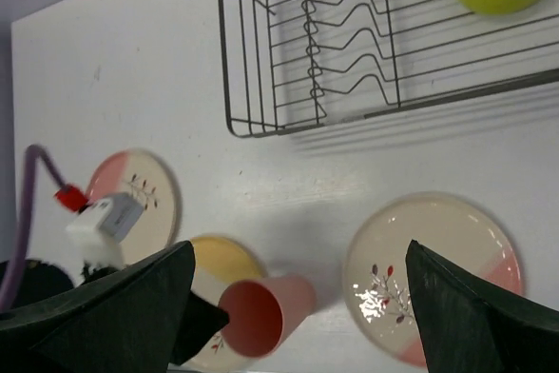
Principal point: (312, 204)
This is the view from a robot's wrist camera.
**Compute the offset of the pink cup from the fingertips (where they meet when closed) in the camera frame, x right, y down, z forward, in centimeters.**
(-5.3, 11.9, 34.3)

